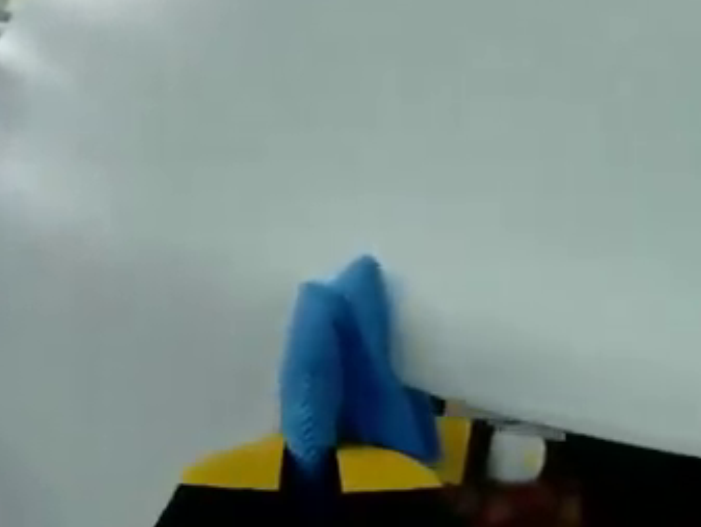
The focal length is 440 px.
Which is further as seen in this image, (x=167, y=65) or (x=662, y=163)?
(x=167, y=65)

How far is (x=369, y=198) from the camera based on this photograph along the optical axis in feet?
0.519

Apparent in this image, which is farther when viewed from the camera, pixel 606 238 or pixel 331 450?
pixel 606 238

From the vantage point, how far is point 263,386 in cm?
15.7

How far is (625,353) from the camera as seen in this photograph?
119mm

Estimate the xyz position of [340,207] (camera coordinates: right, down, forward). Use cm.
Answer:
(-0.4, -2.1, 16.1)

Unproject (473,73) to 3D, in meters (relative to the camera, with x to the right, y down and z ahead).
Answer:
(0.049, -0.071, 0.154)

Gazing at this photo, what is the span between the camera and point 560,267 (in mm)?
131

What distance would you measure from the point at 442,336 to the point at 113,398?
15.2cm

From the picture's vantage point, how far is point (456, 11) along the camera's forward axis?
0.161m

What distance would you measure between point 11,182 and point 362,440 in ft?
1.043

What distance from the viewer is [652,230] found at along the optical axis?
0.122 metres

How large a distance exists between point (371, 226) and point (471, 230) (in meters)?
0.035

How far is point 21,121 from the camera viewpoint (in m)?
0.275

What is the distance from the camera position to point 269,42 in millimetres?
192

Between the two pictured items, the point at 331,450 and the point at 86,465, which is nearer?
the point at 331,450

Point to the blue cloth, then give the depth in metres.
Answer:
(340, 369), 0.115 metres

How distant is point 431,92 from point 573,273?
0.084m
